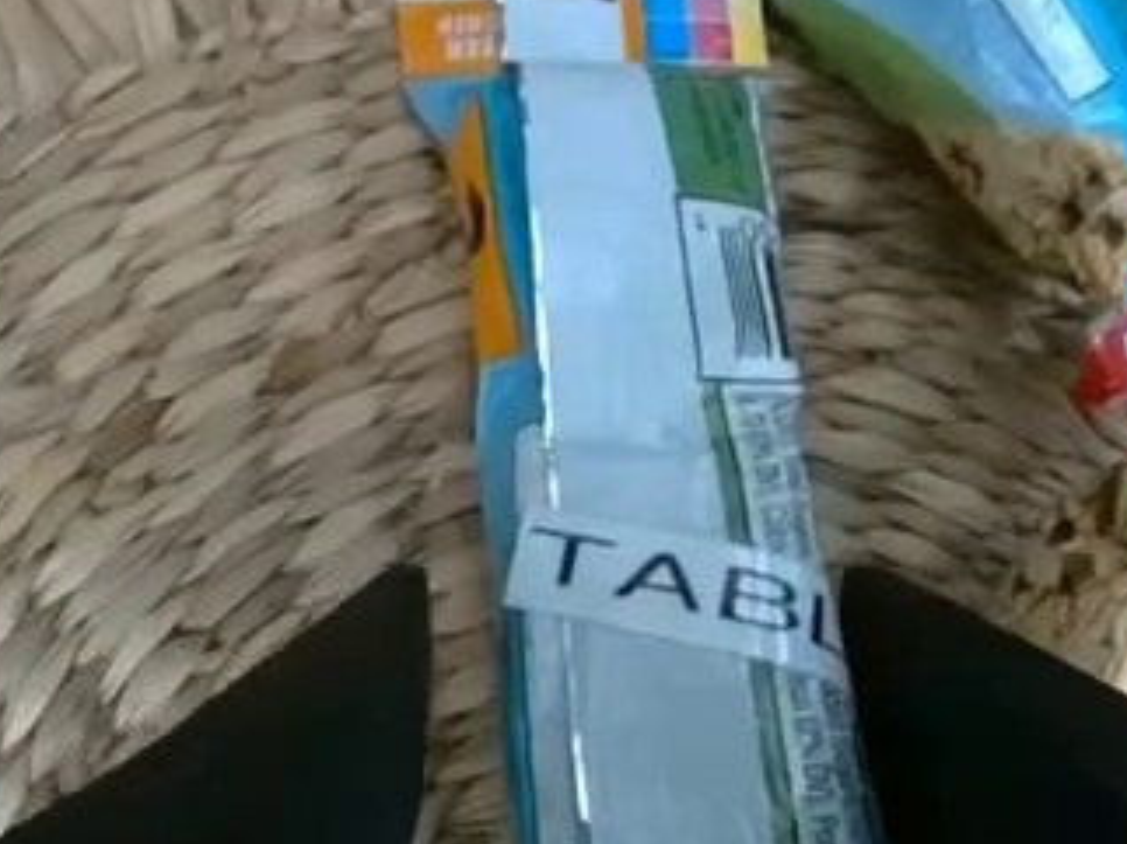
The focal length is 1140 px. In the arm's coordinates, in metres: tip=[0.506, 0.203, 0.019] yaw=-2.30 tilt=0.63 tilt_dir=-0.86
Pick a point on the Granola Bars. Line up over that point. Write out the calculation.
Granola Bars: at (656, 625)
Where the gripper would land: (633, 606)
Offset right in the image ≈ -0.001 m
Offset up in the image ≈ -0.003 m
Image right, in the arm's axes = (cos(yaw), sin(yaw)) = (cos(-2.30), sin(-2.30)) = (-0.666, -0.746)
Image up, in the arm's axes = (-sin(yaw), cos(yaw)) = (0.746, -0.666)
Move = offset right * image right + offset up * image up = -0.001 * (-0.666, -0.746) + (-0.003) * (0.746, -0.666) = (-0.002, 0.003) m
New position = tip + move = (0.506, 0.203) + (-0.002, 0.003) = (0.504, 0.206) m
Distance to move = sqrt((-0.002)^2 + 0.003^2) = 0.004 m
Lined up before the move (within 0.02 m)? 0.004 < 0.02, so yes
